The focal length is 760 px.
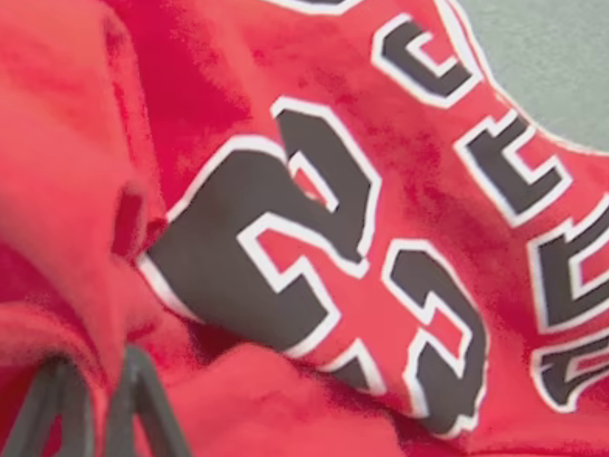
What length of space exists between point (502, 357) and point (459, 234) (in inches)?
1.40

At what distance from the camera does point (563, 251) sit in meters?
0.213

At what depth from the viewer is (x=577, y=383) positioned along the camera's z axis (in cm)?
22.6

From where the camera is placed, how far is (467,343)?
7.93 inches

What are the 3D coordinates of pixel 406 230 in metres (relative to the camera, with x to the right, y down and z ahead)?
(0.024, 0.001, 0.202)

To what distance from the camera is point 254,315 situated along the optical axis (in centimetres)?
14.9

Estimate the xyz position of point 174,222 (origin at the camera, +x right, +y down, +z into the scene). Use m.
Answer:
(-0.025, -0.002, 0.149)

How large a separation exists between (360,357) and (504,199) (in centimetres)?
6.5

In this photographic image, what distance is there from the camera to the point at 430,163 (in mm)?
203

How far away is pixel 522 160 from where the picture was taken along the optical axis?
0.210 meters

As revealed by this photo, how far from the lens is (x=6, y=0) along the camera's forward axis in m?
0.125

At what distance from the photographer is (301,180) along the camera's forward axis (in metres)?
0.171

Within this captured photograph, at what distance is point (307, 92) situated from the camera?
18.9 centimetres

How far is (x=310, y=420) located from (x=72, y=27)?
0.290 ft

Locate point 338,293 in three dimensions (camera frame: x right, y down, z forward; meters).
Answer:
(0.007, 0.014, 0.164)

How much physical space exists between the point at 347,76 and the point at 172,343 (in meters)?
0.081
